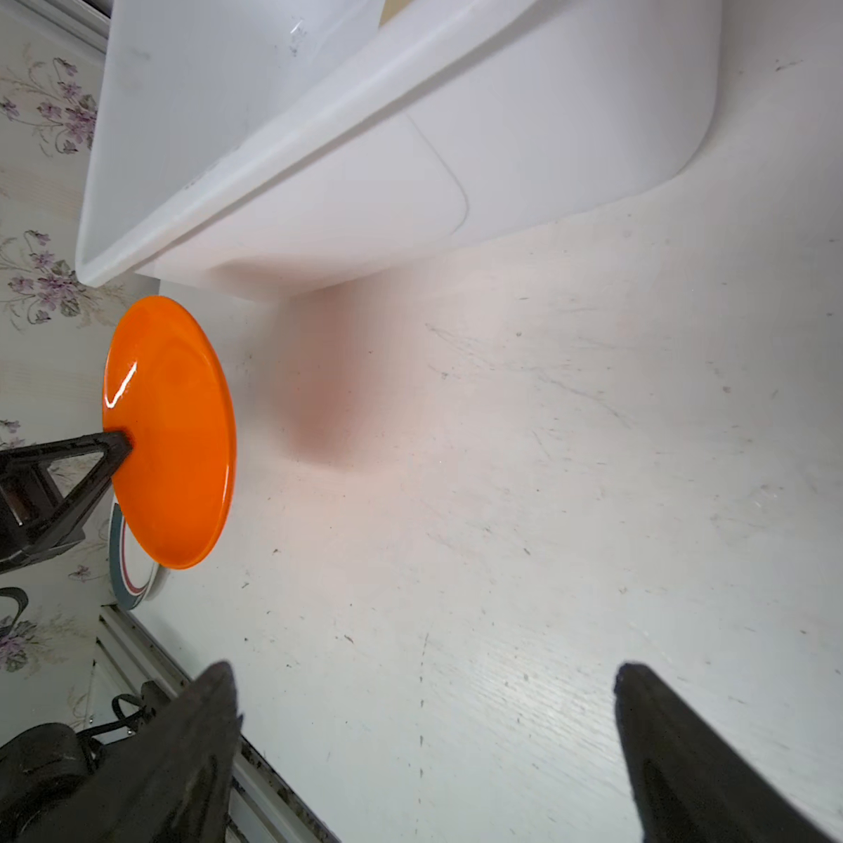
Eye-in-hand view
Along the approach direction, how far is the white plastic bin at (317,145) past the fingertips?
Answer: Roughly 0.115 m.
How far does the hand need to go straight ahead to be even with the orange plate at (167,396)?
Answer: Roughly 0.222 m.
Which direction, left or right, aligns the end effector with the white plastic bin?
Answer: Left.
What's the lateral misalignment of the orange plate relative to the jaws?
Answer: Left by 0.168 m.
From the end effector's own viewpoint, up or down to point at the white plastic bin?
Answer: Up.
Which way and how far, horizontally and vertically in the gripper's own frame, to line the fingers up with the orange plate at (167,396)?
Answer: Left by 0.168 m / down by 0.040 m.
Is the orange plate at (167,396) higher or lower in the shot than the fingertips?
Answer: Higher.
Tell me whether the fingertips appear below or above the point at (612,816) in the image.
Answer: Above.
